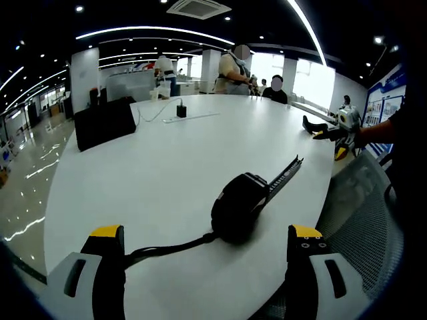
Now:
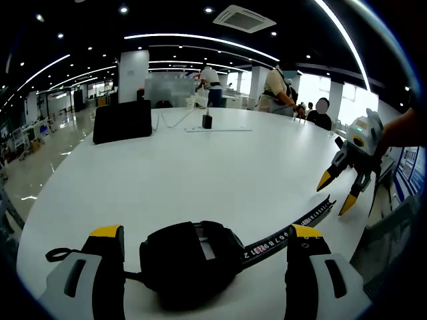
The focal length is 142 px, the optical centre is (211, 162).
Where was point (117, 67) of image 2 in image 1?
[68, 70]
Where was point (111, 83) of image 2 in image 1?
[62, 89]
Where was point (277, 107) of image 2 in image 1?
[233, 88]
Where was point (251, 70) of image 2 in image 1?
[202, 54]
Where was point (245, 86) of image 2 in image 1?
[196, 70]
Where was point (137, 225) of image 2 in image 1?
[175, 206]
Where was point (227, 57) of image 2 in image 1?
[177, 43]
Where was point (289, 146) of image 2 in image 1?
[255, 123]
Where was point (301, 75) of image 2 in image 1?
[253, 54]
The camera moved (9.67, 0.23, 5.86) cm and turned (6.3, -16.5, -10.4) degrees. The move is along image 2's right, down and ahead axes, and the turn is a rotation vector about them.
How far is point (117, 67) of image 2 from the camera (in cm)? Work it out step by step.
In image 1: (68, 70)
Lens distortion: too large to triangulate
Depth ≈ 343.0 cm
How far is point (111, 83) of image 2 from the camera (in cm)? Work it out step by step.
In image 1: (62, 89)
Lens distortion: too large to triangulate
Depth ≈ 378.6 cm
